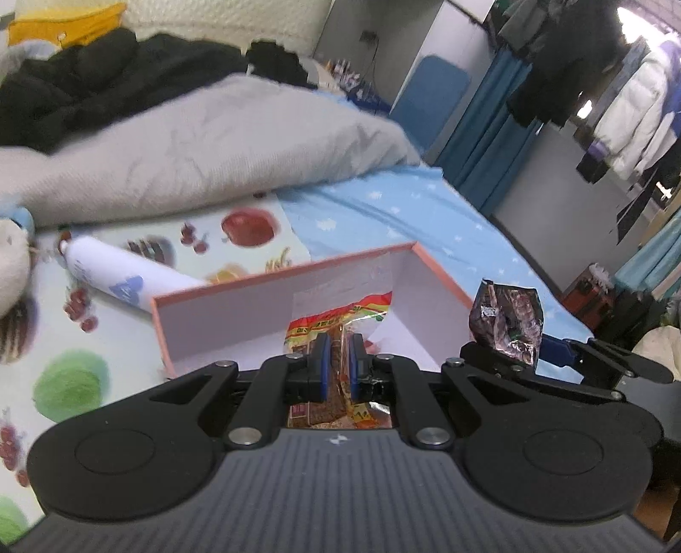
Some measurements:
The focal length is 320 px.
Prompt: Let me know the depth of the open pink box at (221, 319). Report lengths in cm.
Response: approx. 29.9 cm

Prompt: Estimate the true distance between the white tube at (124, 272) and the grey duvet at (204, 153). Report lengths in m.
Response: approx. 0.260 m

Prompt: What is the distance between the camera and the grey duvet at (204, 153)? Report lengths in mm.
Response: approx. 474 mm

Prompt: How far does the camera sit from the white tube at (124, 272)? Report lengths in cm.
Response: approx. 30.3 cm

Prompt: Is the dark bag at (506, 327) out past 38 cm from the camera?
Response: no

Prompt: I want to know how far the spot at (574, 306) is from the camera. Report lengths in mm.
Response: approx. 1397 mm

